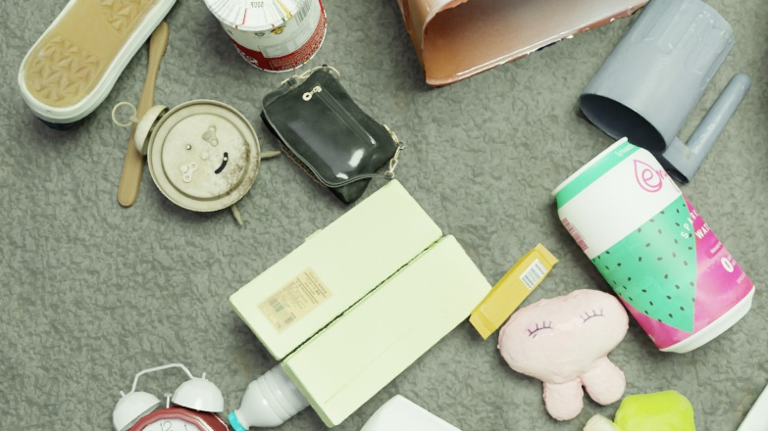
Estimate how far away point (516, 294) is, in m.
0.742
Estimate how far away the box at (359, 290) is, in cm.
73.7
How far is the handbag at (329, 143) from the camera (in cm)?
76.5
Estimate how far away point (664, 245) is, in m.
0.681
